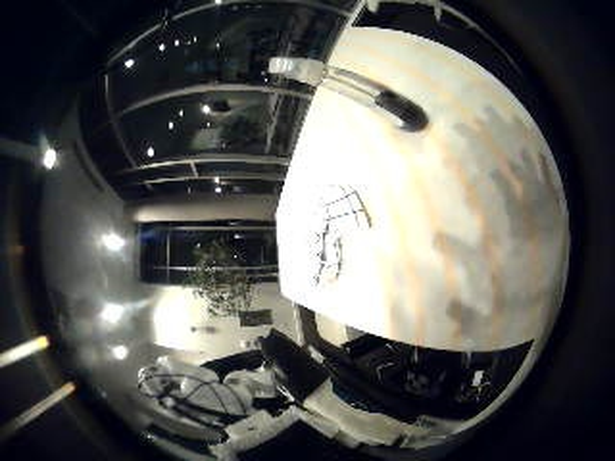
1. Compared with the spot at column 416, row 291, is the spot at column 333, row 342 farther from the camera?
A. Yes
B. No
A.
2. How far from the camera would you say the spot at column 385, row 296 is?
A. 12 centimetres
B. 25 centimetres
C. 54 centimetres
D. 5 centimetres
B.
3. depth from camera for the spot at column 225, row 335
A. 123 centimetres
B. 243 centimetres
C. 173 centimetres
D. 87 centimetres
B.
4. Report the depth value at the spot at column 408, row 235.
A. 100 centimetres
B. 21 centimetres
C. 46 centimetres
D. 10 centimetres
B.
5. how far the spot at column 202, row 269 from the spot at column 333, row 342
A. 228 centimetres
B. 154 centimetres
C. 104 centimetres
A.
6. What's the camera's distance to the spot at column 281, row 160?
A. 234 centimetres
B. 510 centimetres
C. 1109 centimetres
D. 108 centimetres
A.
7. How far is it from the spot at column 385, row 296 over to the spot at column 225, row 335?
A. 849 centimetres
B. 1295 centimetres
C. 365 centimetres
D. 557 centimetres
C.
